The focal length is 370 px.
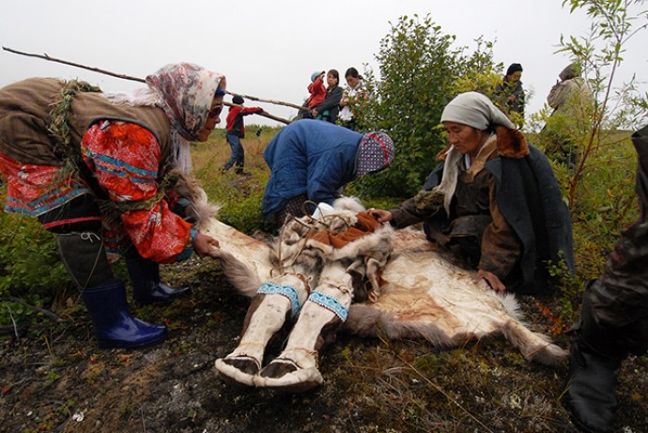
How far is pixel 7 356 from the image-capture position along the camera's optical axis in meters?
2.19

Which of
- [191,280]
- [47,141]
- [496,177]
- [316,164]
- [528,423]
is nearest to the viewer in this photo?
[528,423]

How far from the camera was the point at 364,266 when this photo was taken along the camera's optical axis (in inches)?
97.4

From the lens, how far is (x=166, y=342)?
2.26m

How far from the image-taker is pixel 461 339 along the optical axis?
6.68 feet

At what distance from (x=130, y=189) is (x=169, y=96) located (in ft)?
2.13

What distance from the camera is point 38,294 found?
2.64 metres

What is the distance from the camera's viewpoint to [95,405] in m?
1.78

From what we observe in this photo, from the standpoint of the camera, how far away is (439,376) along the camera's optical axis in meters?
1.86

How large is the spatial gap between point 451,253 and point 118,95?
2.66 m

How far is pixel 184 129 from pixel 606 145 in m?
2.82

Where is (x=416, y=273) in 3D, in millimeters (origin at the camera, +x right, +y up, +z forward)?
(687, -425, 2760)

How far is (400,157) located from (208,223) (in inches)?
97.2

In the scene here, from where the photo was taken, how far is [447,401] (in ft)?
5.63

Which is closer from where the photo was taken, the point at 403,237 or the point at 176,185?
the point at 176,185

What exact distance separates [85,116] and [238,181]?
5.19 m

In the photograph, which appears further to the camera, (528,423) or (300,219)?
(300,219)

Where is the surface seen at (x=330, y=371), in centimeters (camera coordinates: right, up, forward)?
(3, -80, 193)

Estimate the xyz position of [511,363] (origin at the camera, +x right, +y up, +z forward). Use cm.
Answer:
(99, -78, 197)

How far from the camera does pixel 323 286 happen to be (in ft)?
7.00

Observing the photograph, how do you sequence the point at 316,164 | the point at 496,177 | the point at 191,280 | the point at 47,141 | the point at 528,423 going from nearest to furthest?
1. the point at 528,423
2. the point at 47,141
3. the point at 496,177
4. the point at 191,280
5. the point at 316,164

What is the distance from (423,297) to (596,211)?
1444mm

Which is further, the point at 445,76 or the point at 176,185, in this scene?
the point at 445,76
